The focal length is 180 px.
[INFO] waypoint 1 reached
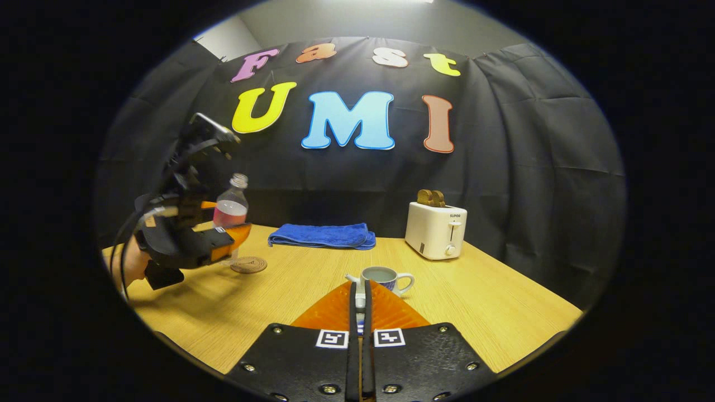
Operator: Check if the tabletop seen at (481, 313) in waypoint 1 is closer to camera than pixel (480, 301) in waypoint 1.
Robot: yes
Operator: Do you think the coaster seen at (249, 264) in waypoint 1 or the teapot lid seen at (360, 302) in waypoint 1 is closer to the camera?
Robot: teapot lid
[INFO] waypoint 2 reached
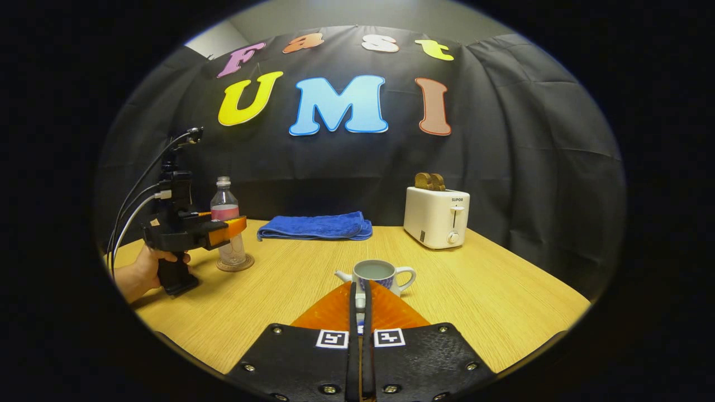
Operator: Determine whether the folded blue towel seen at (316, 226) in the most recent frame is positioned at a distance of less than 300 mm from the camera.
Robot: no
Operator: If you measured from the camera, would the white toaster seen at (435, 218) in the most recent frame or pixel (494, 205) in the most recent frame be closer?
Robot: white toaster seen at (435, 218) in the most recent frame
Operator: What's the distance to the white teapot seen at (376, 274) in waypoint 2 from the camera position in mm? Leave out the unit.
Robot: 225
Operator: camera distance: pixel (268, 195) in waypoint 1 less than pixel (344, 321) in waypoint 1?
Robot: no
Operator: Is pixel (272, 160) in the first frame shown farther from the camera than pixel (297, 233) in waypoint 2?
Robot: yes
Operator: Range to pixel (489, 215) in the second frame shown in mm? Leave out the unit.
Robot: 584
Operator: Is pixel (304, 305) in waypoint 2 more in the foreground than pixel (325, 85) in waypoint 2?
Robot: yes
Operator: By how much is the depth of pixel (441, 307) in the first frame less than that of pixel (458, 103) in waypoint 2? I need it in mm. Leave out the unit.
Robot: 334
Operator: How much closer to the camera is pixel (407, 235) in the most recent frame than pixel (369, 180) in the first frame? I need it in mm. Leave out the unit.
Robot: 106
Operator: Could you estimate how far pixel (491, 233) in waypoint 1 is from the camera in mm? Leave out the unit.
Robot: 601
